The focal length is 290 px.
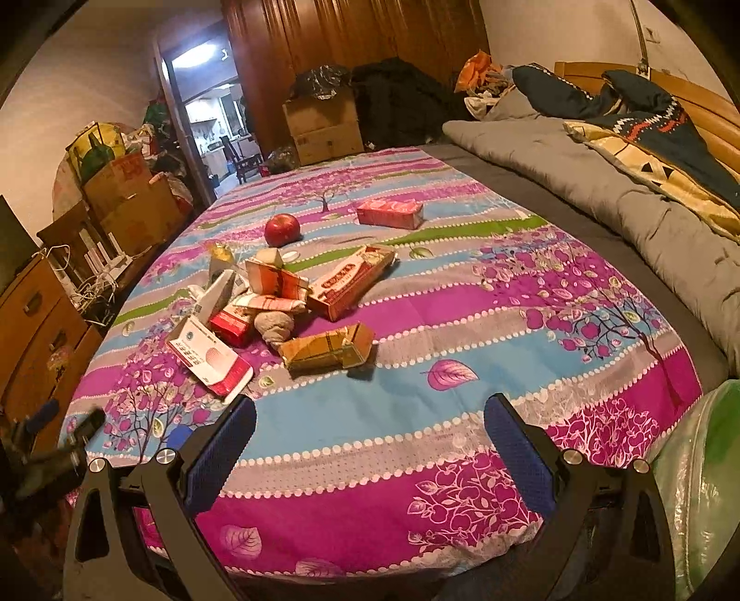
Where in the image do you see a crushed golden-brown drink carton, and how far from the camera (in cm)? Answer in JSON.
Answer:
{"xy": [329, 352], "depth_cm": 26.7}

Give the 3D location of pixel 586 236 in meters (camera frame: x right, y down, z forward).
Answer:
(0.425, -0.152, 0.423)

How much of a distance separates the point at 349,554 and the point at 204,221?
1048 mm

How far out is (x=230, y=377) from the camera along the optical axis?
0.936 ft

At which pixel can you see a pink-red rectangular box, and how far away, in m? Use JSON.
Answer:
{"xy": [390, 212], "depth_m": 0.529}

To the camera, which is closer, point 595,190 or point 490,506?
point 490,506

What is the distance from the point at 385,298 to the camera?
37.2 centimetres

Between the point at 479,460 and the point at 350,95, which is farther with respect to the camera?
the point at 350,95

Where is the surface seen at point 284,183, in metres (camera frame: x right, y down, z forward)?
(-0.335, -0.518, 1.001)

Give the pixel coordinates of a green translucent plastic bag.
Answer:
(703,486)

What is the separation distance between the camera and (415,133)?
147.5 cm

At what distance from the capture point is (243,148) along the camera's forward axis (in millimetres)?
3747

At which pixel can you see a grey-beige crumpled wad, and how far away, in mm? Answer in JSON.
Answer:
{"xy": [275, 326], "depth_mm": 310}

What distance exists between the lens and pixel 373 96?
1372 millimetres

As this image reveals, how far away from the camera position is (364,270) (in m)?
0.38

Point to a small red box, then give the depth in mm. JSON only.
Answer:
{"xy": [231, 323], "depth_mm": 339}

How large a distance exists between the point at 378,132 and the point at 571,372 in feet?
5.68

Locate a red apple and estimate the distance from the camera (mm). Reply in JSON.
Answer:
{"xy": [282, 229], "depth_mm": 543}

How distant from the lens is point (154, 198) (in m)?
1.23

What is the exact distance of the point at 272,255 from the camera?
1.510 feet

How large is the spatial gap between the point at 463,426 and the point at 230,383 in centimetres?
24.3

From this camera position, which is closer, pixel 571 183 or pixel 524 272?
pixel 524 272

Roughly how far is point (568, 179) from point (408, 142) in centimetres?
126.5
